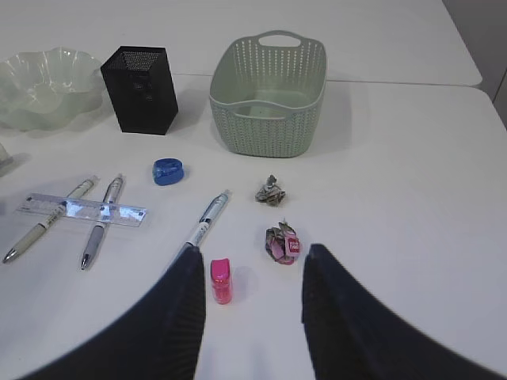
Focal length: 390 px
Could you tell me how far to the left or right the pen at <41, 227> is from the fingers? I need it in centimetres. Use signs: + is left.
24.2
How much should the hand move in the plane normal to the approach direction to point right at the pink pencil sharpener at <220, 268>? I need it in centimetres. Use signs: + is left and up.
(2.6, -16.5)
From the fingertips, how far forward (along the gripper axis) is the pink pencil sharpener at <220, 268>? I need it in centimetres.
20.6
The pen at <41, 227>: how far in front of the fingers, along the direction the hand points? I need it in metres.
0.303
